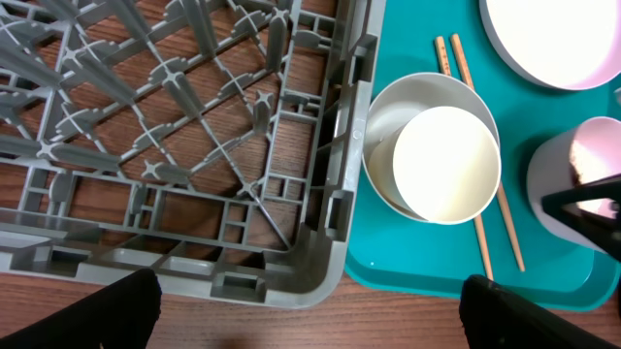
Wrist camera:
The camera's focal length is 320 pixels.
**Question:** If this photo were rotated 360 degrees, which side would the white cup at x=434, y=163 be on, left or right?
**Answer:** right

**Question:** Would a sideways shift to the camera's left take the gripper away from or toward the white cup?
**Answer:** away from

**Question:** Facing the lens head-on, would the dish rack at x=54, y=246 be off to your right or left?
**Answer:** right

